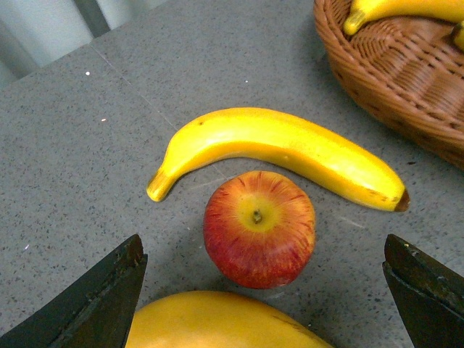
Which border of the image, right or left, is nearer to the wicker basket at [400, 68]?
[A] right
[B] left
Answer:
A
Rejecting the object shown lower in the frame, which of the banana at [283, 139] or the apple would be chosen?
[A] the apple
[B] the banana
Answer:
B
